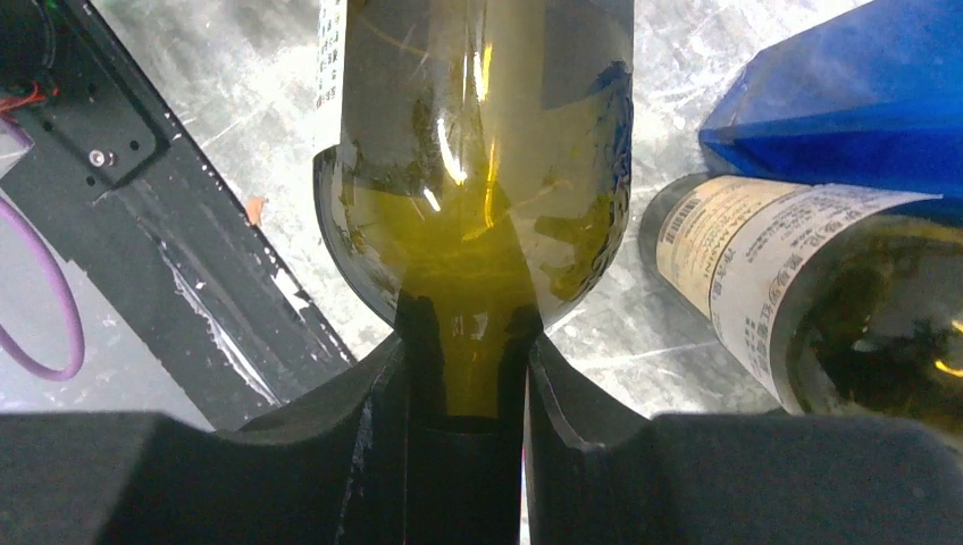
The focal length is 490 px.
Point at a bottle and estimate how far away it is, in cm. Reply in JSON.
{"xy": [472, 159], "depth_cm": 8.9}
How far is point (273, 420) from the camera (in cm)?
7.6
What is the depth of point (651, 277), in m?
0.310
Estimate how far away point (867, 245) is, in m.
0.119
